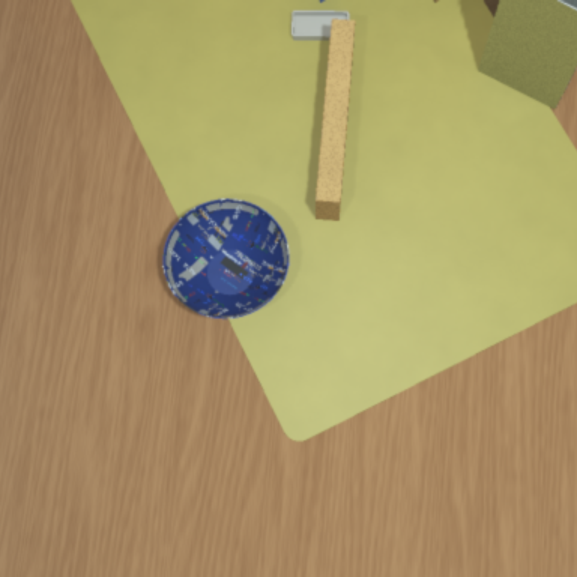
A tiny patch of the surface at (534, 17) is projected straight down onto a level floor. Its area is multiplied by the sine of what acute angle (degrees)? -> 0
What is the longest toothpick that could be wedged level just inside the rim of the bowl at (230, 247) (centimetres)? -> 13
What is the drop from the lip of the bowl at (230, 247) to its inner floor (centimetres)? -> 5
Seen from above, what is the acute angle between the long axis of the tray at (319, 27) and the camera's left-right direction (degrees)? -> 1
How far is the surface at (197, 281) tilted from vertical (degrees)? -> 45
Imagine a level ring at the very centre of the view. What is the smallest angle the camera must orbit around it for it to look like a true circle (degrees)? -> 16
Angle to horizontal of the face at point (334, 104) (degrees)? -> 0
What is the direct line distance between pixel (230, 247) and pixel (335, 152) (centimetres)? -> 16
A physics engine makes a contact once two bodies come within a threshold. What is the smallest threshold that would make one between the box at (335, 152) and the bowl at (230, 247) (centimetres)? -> 5
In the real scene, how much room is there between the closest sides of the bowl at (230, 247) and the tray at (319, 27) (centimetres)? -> 23
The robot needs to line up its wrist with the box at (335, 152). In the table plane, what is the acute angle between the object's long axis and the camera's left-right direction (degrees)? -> 85
